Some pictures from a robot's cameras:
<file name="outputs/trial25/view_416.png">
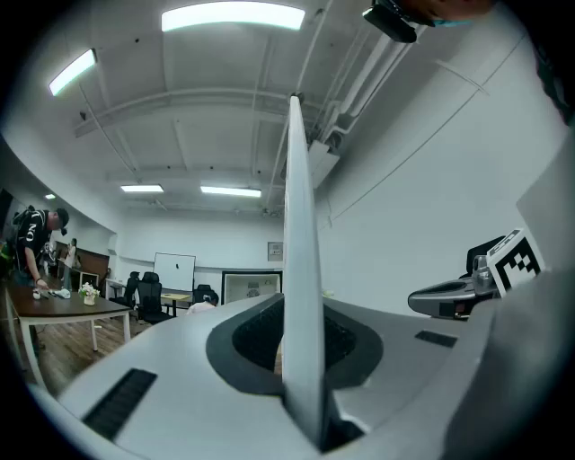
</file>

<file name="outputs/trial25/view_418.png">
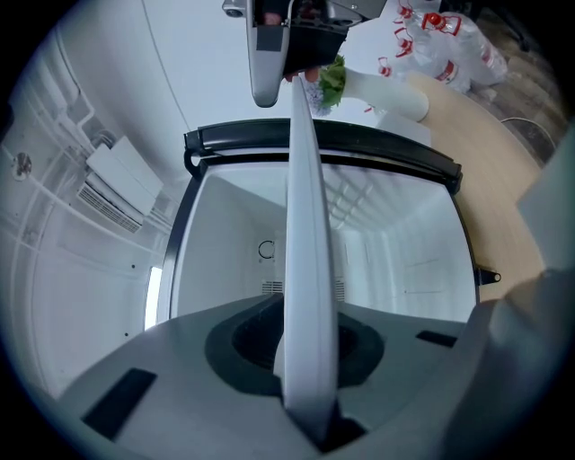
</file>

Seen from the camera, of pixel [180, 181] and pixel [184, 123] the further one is pixel [180, 181].
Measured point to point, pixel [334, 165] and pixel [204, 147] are 0.17 m apart.
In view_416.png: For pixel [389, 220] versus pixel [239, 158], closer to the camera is pixel [389, 220].
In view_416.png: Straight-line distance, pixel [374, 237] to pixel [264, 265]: 2.83 m.
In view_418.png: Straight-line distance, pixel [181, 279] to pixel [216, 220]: 0.10 m.
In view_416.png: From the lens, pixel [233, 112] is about 1.62 m away.
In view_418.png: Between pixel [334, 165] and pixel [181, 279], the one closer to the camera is pixel [181, 279].
